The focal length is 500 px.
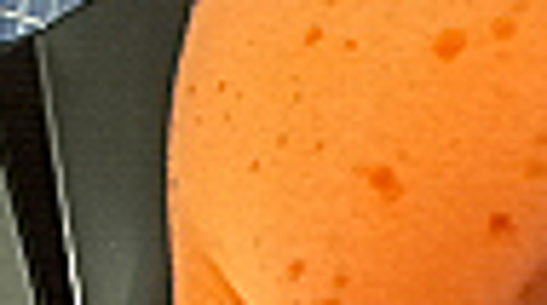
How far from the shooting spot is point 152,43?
31.9 cm

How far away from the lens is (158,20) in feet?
1.038

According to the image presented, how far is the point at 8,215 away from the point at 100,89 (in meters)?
0.107

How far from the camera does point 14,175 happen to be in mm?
338

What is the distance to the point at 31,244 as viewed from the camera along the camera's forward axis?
338 millimetres

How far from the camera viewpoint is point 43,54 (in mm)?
365

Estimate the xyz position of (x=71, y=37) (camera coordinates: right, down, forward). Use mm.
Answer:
(-144, -82, 352)

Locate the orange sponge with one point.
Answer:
[428,123]

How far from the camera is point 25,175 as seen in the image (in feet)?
1.129

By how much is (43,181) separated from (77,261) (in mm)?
63

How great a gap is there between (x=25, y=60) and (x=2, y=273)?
0.154 m

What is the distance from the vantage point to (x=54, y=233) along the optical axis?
13.76 inches

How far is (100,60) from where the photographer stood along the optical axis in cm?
33.9

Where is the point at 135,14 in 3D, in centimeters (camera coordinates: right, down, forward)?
(-9.1, -9.0, 32.5)
